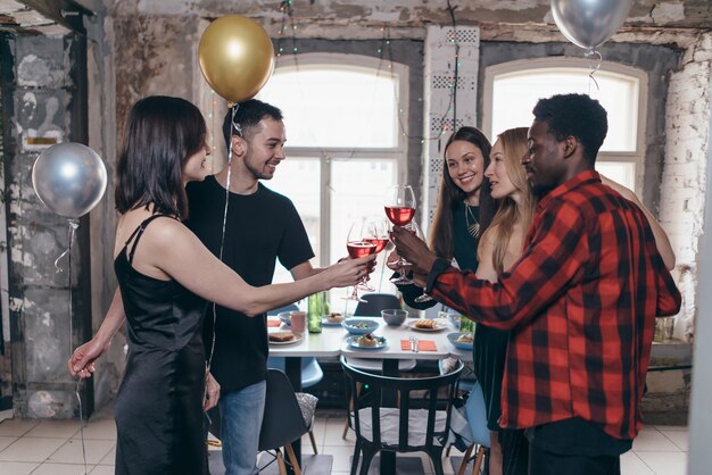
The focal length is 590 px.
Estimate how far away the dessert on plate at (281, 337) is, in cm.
307.0
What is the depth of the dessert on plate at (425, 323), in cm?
347.5
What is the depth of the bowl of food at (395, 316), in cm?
352.3
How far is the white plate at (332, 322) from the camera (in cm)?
352.2
